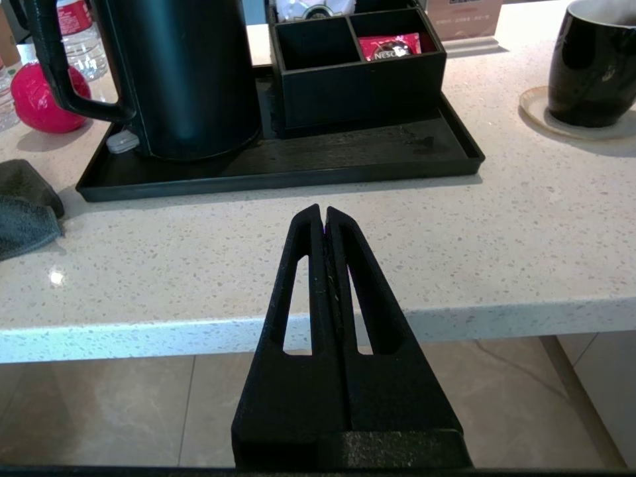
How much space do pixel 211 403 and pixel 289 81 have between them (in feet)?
3.059

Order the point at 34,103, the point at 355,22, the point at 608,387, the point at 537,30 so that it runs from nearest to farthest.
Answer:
the point at 34,103
the point at 355,22
the point at 537,30
the point at 608,387

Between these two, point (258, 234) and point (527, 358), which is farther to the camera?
point (527, 358)

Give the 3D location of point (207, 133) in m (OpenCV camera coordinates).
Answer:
(-0.101, -0.096, 0.388)

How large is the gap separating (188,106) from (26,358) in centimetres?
23.3

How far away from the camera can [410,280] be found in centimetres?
31.1

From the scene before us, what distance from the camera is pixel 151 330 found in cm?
28.0

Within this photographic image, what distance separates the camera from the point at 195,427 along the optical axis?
41.44 inches

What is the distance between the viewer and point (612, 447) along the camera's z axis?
1016 millimetres

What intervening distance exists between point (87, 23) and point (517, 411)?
3.881 ft

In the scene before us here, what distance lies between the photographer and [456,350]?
118.8 cm

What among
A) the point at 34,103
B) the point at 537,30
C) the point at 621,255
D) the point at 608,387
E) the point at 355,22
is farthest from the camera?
the point at 608,387

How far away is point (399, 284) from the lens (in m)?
0.308

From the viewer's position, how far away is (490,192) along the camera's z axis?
0.376 metres

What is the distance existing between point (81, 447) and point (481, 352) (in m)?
1.063

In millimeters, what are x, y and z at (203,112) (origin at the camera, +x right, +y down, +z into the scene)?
(-101, -111, 376)

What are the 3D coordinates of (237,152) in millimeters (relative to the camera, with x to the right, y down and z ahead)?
(-79, -85, 417)

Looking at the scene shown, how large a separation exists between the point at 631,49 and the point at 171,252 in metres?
0.409

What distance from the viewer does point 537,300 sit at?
11.65 inches

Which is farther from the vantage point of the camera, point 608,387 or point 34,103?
point 608,387

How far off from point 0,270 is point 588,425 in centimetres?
122.3

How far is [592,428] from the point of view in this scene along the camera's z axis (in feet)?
3.423

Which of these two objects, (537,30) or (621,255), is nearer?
(621,255)
